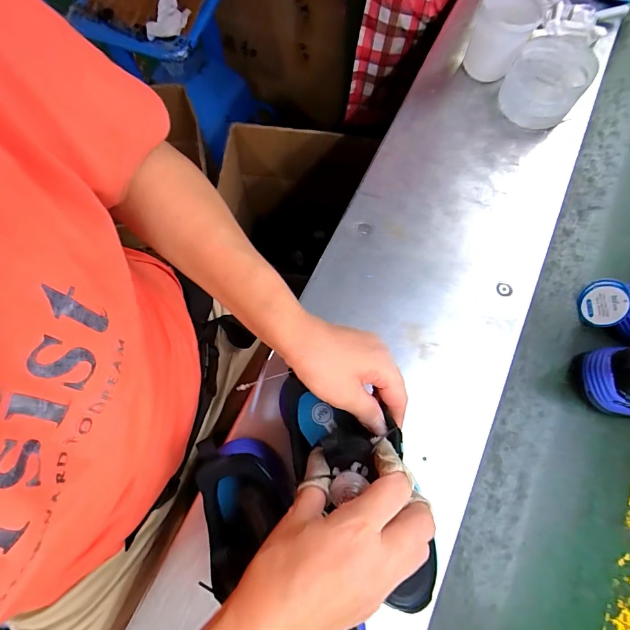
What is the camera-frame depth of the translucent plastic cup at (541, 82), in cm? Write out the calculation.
Edges: (581, 37), (515, 124)
Real span parallel to the image plane: about 14.4 cm
Span in the image = sqrt((581 - 515)^2 + (124 - 37)^2) = 109 px
Focal length: about 370 px
Depth = focal length * real span / span in the image = 370 * 14.4 / 109 = 48.9 cm
